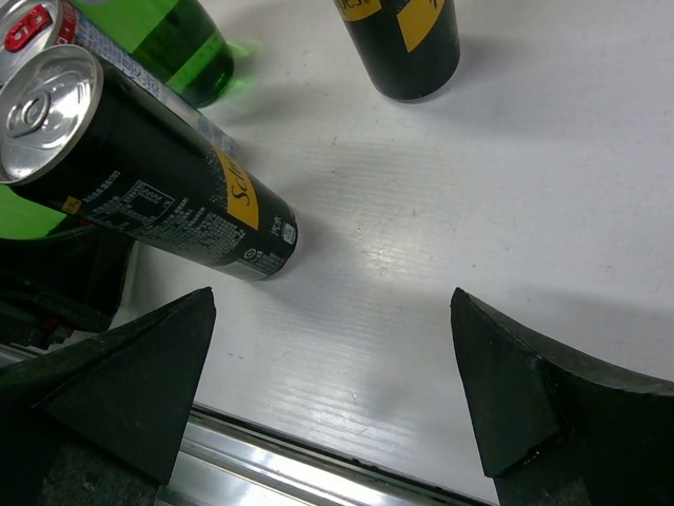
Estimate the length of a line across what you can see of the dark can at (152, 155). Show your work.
Physical size ≈ 5.2 cm
Endpoints: (123, 233), (169, 111)
Size in pixels = √((169 - 123)² + (233 - 111)²) = 130 px
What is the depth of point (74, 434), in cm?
7.4
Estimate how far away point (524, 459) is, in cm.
8.7
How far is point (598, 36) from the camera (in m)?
0.227
